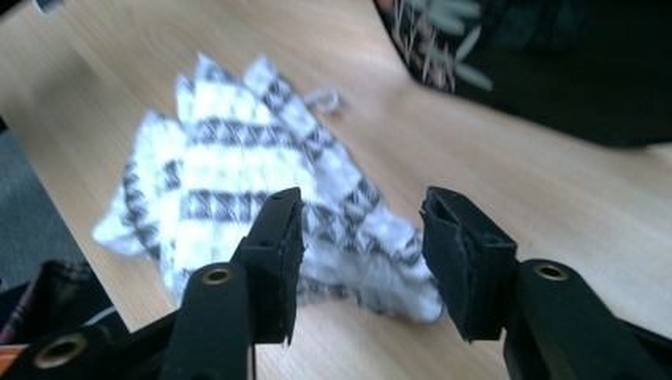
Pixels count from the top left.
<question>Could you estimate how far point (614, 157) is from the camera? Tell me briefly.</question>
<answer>Point (614, 157) appears at a camera distance of 6.1 inches.</answer>
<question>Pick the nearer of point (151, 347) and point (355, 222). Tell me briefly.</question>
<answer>Depth-wise, of point (151, 347) and point (355, 222), the nearer is point (151, 347).</answer>
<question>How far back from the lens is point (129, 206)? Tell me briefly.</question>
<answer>Point (129, 206) sits 6.6 inches from the camera.</answer>
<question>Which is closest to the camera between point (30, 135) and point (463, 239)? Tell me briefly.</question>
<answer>The nearer to the camera, of point (30, 135) and point (463, 239), is point (463, 239).</answer>
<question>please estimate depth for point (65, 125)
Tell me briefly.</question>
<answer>Along the camera's viewing axis, point (65, 125) is 9.4 inches out.</answer>
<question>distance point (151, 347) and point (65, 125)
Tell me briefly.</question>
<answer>Straight-line distance, point (151, 347) to point (65, 125): 9.8 inches.</answer>
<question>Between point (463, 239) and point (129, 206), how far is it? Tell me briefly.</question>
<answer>The vector from point (129, 206) to point (463, 239) has a length of 6.2 inches.</answer>
